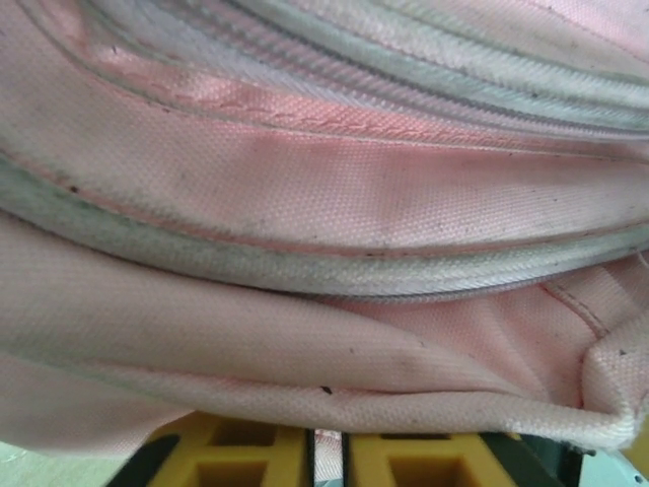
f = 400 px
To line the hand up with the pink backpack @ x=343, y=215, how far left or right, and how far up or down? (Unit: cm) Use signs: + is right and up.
0.2, 4.6

